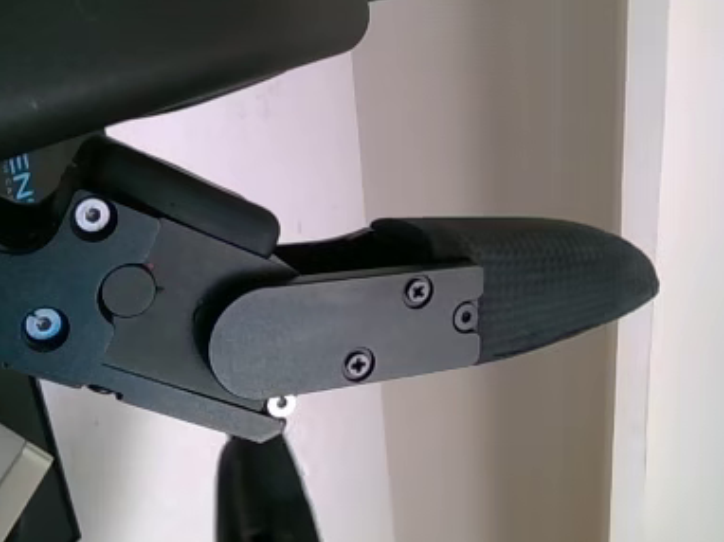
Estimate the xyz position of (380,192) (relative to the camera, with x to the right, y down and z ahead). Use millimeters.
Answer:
(12, -56, 529)

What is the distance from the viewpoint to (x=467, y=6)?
1.518 feet

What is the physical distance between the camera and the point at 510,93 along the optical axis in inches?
18.91

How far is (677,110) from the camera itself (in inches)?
18.97

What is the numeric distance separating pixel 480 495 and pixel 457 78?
1.128 ft

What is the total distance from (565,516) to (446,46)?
381 millimetres

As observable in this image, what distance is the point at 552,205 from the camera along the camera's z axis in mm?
505

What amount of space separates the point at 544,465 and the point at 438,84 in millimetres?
309

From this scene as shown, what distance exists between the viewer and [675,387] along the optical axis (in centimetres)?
56.9

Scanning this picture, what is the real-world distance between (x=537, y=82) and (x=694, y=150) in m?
0.112

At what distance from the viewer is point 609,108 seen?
47.0 centimetres

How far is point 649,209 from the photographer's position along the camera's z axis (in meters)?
0.465

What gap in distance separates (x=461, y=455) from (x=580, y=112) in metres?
0.294

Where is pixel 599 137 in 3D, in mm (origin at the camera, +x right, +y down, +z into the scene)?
(150, -86, 479)

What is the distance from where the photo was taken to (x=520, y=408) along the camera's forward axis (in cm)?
58.7

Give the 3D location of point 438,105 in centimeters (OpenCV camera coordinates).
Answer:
(5.1, -11.1, 49.3)

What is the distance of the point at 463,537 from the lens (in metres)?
0.658

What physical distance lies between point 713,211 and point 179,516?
384 millimetres
